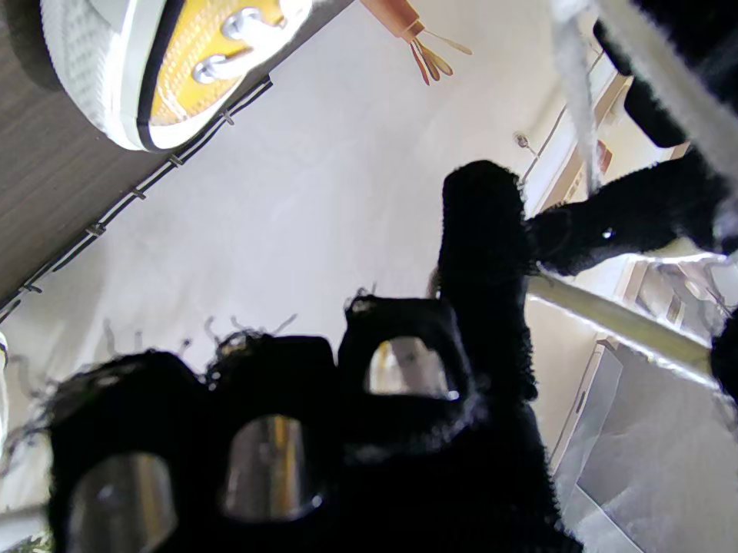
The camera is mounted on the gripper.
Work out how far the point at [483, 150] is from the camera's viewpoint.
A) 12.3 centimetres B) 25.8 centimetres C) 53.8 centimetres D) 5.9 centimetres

C

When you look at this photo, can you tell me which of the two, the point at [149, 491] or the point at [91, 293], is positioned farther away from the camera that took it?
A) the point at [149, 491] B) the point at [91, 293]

B

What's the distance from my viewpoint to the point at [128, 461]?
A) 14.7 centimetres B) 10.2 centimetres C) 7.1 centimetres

C

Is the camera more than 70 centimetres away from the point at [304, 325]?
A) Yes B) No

B

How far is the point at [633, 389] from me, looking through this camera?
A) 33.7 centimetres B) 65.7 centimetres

B

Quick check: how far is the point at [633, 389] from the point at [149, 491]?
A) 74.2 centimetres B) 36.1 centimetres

A

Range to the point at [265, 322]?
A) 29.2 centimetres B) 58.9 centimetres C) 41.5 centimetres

C

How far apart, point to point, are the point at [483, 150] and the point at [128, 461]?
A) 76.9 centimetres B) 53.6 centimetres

B

